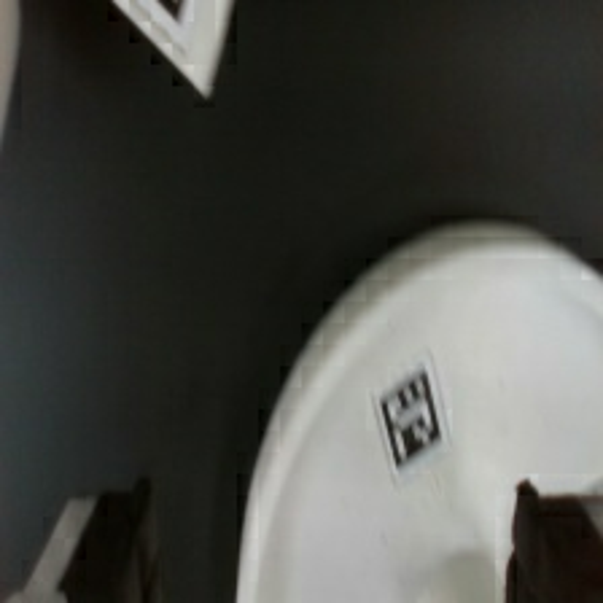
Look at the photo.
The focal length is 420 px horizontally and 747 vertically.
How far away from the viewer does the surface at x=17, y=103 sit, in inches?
6.1 in
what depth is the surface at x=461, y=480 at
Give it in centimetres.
18.7 cm
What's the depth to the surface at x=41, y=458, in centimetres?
18.0 cm
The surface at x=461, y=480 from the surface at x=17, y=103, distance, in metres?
0.196 m
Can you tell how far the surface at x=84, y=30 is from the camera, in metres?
0.152 m
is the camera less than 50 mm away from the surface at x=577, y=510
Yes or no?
No
